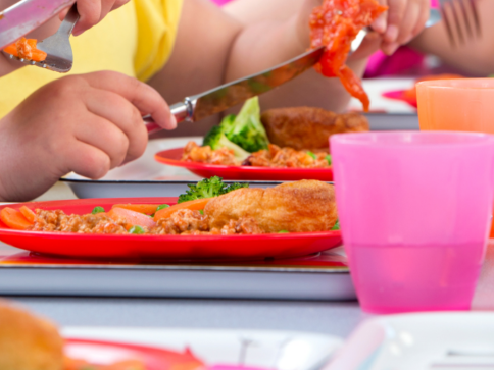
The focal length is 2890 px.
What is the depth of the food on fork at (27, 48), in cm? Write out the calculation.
Opposite edges: (3, 47), (46, 56)
True size ≈ 2.8 cm
Size in the image = √((46 − 3)² + (56 − 47)²) = 44 px
Distance from the camera = focal length × true size / size in the image = 2890 × 2.8 / 44 = 183.9 cm
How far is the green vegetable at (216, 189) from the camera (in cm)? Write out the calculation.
Opposite edges: (178, 199), (247, 182)
True size ≈ 4.1 cm
Size in the image = √((247 − 178)² + (199 − 182)²) = 71 px
Distance from the camera = focal length × true size / size in the image = 2890 × 4.1 / 71 = 166.9 cm
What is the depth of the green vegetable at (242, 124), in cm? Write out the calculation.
Opposite edges: (246, 99), (259, 149)
True size ≈ 3.6 cm
Size in the image = √((259 − 246)² + (149 − 99)²) = 52 px
Distance from the camera = focal length × true size / size in the image = 2890 × 3.6 / 52 = 200.1 cm
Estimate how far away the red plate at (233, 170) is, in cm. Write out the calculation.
Opposite edges: (153, 157), (333, 179)
True size ≈ 11.2 cm
Size in the image = √((333 − 153)² + (179 − 157)²) = 181 px
Distance from the camera = focal length × true size / size in the image = 2890 × 11.2 / 181 = 178.8 cm
